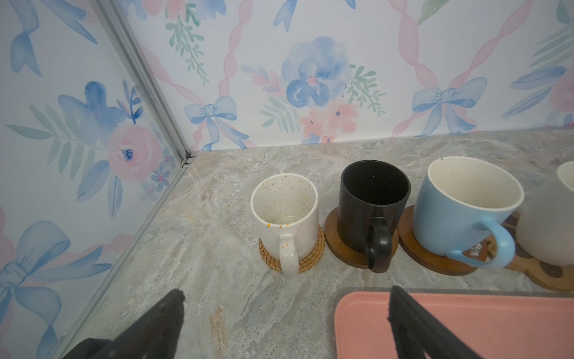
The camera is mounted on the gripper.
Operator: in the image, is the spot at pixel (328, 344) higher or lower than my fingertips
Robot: lower
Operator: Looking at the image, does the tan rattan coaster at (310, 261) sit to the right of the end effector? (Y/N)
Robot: Y
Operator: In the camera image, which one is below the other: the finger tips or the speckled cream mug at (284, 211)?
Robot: the finger tips
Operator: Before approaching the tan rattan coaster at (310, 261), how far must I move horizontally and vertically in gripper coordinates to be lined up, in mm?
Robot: 40 mm right, then 142 mm down
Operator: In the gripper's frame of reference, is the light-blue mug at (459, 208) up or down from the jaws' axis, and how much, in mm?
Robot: 27 mm down
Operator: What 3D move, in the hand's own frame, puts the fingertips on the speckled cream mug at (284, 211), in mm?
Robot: 2 mm right, then 105 mm down, then 218 mm forward
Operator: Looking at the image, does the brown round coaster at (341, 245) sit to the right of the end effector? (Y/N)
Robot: Y
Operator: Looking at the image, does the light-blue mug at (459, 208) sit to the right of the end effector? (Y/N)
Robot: Y
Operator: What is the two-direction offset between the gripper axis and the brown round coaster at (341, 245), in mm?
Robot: 88 mm right, then 127 mm down
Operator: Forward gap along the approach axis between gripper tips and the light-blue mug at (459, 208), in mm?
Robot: roughly 110 mm
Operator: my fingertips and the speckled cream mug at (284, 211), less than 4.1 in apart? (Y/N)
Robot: N
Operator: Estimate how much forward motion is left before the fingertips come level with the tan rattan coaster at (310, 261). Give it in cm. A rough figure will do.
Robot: roughly 15 cm
